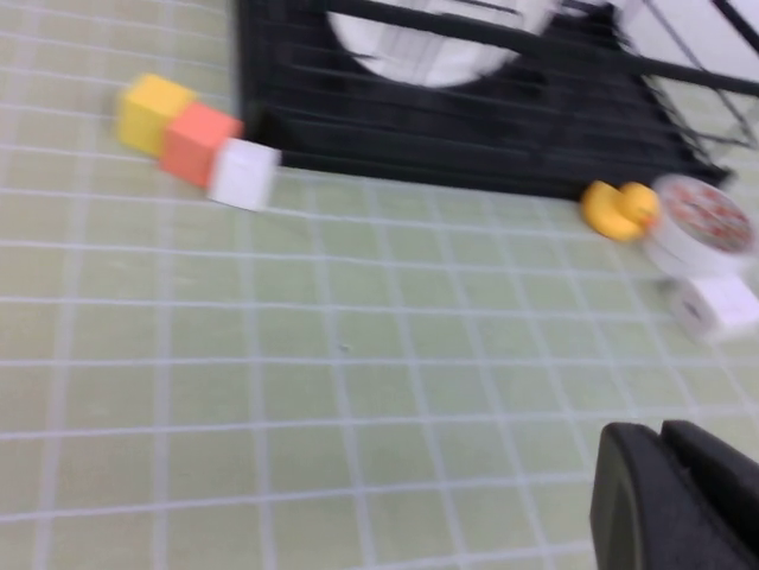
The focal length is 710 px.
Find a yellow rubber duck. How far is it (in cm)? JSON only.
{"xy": [620, 214], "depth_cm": 55.8}
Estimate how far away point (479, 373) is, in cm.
43.9
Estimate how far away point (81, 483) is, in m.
0.327
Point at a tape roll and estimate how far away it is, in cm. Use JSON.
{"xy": [707, 246], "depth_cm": 53.7}
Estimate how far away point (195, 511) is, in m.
0.334
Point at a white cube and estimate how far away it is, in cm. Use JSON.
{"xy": [243, 175], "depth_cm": 46.1}
